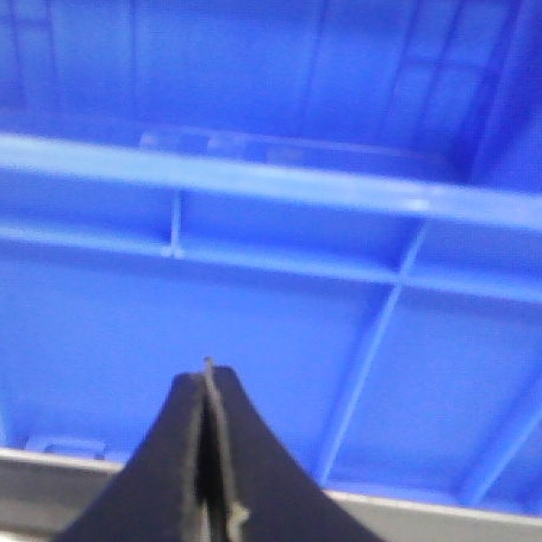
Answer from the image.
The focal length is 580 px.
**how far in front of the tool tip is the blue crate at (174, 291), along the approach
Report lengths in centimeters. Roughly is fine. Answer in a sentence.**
Along the gripper's pointing direction, the blue crate at (174, 291) lies ahead of the fingertips by 8 centimeters.

